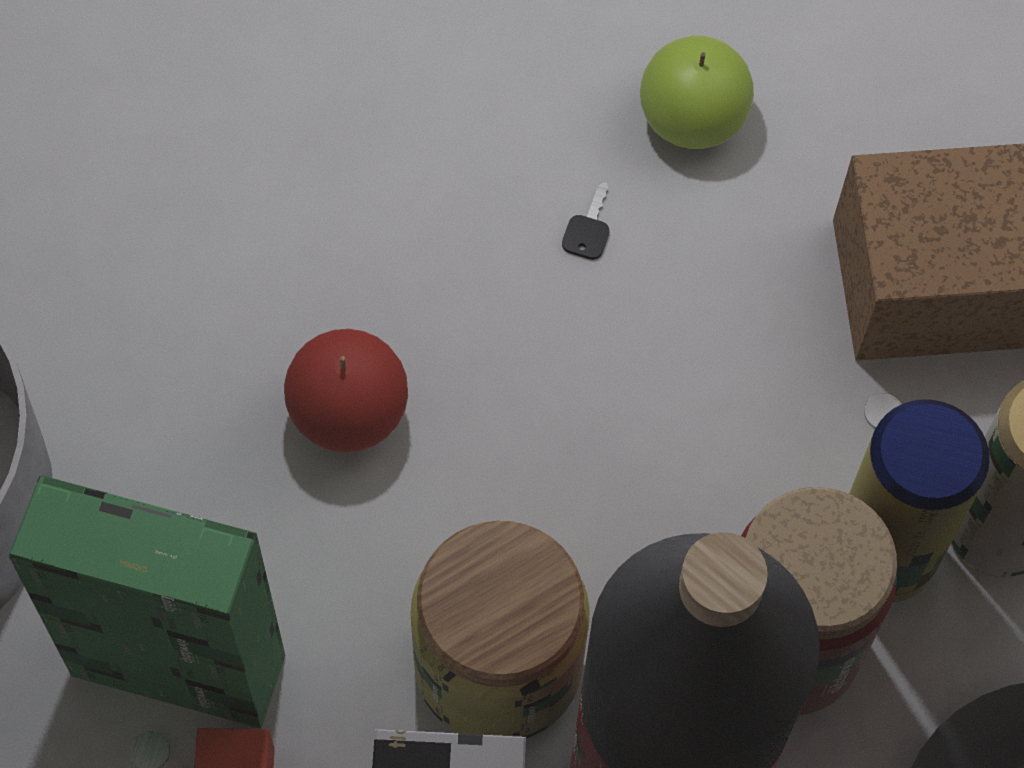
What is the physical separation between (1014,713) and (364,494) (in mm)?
332

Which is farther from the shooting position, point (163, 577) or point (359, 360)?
point (359, 360)

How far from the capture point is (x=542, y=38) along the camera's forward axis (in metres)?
1.29

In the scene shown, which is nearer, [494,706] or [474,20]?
[494,706]

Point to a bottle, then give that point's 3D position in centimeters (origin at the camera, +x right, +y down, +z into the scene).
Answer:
[695,659], at (6.7, 10.0, 86.0)

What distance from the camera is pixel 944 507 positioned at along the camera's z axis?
1.04m

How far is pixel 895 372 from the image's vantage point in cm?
121.0

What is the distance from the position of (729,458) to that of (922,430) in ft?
0.52

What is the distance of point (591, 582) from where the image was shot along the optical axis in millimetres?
1161

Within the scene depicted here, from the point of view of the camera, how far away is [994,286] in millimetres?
1152

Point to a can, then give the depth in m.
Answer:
(922, 483), 1.040 m

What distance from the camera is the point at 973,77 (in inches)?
50.47

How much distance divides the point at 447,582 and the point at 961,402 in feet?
1.01

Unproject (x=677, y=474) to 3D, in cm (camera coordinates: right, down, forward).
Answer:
(8.3, 4.5, 118.5)

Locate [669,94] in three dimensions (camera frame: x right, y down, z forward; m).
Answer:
(0.081, -0.149, 1.219)

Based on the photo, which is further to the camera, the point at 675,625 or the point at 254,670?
the point at 254,670

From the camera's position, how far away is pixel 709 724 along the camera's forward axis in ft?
2.88

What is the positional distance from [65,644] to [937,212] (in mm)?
470

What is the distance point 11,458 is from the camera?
1178 mm
